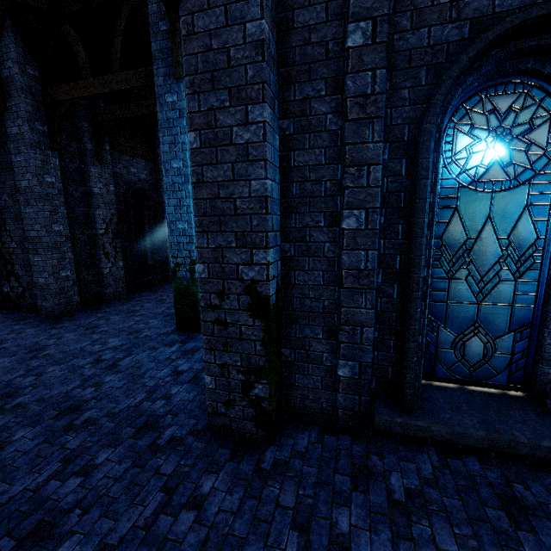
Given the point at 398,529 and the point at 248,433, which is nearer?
the point at 398,529

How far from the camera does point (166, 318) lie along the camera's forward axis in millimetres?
8844

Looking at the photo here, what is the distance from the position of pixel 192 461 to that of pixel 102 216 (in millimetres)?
9919

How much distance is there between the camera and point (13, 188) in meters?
8.84

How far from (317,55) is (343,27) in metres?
0.36

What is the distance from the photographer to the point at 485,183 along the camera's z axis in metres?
3.26

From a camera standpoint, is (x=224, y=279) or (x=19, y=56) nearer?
(x=224, y=279)

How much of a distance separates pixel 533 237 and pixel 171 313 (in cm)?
905

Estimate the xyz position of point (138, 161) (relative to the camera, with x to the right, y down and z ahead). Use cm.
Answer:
(-616, -512, 1236)

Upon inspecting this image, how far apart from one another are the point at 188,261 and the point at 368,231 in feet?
17.0

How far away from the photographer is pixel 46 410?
14.6 ft

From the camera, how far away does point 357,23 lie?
2.93 metres

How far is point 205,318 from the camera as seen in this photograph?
3.61 metres

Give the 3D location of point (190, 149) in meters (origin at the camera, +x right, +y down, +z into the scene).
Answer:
(-1.00, -1.48, 3.24)

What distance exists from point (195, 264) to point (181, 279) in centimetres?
61

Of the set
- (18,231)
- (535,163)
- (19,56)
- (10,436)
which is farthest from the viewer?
(18,231)

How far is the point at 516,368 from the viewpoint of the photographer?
3.52 m

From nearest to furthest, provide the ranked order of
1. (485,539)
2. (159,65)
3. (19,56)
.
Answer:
1. (485,539)
2. (159,65)
3. (19,56)

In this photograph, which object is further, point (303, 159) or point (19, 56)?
point (19, 56)

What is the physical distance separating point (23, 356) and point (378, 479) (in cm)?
769

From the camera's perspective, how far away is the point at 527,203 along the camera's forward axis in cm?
318

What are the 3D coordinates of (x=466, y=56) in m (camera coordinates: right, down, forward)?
(1.78, -2.04, 2.57)

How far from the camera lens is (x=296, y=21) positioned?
315 centimetres
